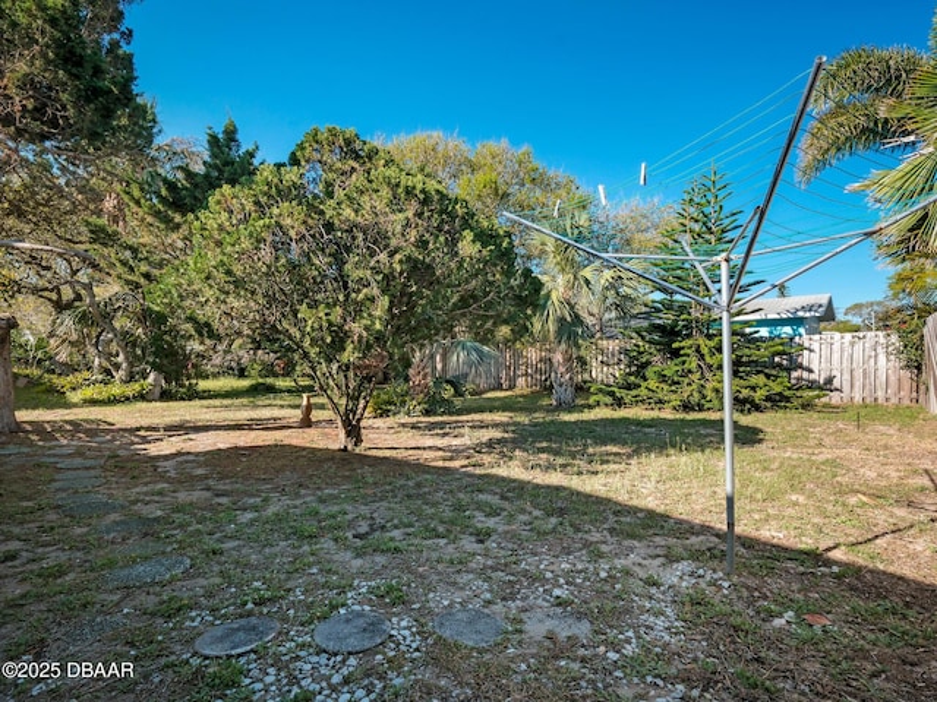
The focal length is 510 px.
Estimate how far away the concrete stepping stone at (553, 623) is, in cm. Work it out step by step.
Edge pixels: (523, 622), (590, 624)
True size ~ 29.2 cm
Apparent size = sqrt((590 - 523)**2 + (624 - 622)**2) = 67 px
Depth = focal length * true size / apparent size = 510 * 29.2 / 67 = 222.3 cm
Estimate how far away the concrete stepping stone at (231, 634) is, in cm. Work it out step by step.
Edge pixels: (194, 649), (279, 625)
True size ~ 36.4 cm
Apparent size = sqrt((279 - 194)**2 + (649 - 625)**2) = 88 px
Depth = focal length * true size / apparent size = 510 * 36.4 / 88 = 211.0 cm
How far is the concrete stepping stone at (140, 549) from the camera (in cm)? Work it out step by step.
Edge pixels: (115, 554), (166, 544)
True size ~ 31.8 cm
Apparent size = sqrt((166 - 115)**2 + (554 - 544)**2) = 52 px
Depth = focal length * true size / apparent size = 510 * 31.8 / 52 = 311.9 cm
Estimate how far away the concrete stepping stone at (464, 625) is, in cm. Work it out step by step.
Edge pixels: (437, 616), (501, 636)
True size ~ 29.3 cm
Apparent size = sqrt((501 - 437)**2 + (636 - 616)**2) = 67 px
Depth = focal length * true size / apparent size = 510 * 29.3 / 67 = 223.0 cm
